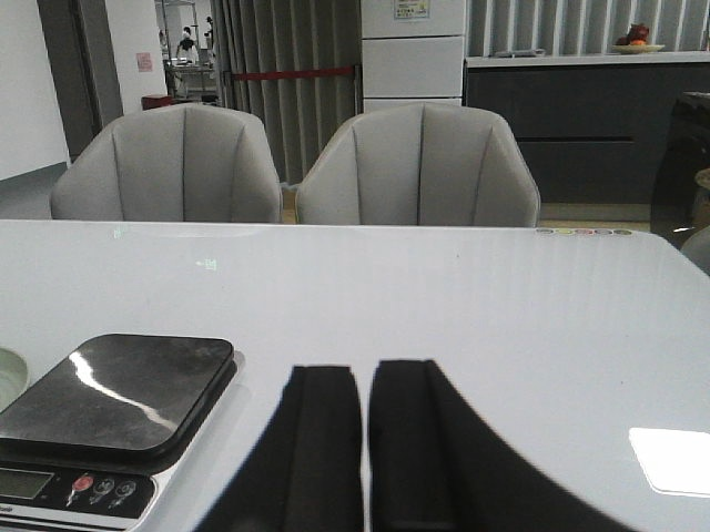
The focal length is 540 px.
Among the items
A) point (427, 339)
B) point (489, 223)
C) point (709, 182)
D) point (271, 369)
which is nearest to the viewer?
point (271, 369)

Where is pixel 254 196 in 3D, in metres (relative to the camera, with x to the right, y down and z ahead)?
(-0.200, -0.116, 1.126)

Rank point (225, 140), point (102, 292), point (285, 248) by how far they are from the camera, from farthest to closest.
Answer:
point (225, 140) → point (285, 248) → point (102, 292)

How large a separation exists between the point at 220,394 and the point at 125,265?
0.413 m

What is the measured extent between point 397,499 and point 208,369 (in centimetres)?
37.3

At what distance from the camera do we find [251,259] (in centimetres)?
76.6

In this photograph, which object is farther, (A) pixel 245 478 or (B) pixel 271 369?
(B) pixel 271 369

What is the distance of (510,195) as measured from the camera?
1019 millimetres

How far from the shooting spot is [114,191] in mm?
1199

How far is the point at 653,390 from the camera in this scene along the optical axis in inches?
17.78

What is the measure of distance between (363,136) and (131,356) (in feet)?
2.651

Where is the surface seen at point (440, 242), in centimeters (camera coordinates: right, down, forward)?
(13.2, -1.6, 80.9)

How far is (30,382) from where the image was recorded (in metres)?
0.443

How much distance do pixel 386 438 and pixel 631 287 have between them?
62.8cm

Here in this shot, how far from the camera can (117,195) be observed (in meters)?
1.201

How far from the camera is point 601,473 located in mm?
367

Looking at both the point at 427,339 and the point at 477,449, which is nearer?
the point at 477,449

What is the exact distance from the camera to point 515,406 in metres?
0.437

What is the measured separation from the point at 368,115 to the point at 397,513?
1154 mm

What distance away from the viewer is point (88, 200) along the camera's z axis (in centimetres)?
116.1

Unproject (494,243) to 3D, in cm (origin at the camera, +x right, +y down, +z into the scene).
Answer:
(20.7, -1.4, 79.5)

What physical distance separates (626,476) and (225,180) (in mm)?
990

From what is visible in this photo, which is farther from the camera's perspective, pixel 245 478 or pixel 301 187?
pixel 301 187
